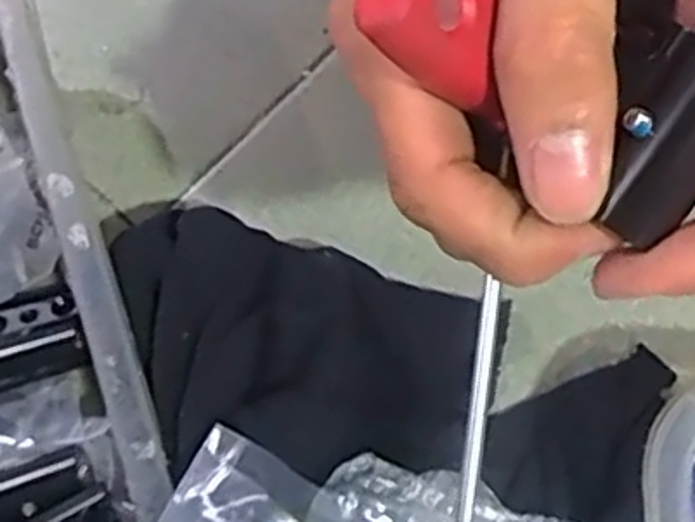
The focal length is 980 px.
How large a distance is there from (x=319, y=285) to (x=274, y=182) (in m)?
0.091

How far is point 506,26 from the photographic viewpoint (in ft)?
0.601

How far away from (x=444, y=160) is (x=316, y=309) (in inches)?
6.77

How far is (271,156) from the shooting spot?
448 mm

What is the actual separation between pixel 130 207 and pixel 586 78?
0.298 metres

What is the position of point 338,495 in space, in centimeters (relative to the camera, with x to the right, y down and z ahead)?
(-0.2, 7.6, 33.0)

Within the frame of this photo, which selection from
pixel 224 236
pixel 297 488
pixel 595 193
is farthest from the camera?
pixel 224 236

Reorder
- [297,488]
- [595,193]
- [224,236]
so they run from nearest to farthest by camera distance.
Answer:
1. [595,193]
2. [297,488]
3. [224,236]

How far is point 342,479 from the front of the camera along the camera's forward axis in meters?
0.331

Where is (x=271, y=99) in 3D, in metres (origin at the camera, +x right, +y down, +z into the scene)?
(-0.035, -0.075, 0.455)

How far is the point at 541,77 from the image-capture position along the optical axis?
0.591 feet

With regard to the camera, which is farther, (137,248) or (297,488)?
(137,248)

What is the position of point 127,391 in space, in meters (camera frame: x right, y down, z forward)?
(-0.075, 0.044, 0.352)

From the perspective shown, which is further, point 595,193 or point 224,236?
point 224,236

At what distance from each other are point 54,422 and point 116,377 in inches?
2.16

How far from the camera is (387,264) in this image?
1.420 ft

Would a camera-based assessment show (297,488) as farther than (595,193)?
Yes

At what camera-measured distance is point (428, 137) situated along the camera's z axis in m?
0.198

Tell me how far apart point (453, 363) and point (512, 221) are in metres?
0.221

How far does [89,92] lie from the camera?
0.455 metres

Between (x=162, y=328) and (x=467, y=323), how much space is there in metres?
0.129

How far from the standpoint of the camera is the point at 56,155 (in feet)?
1.239

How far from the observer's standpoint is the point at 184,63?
0.461 m
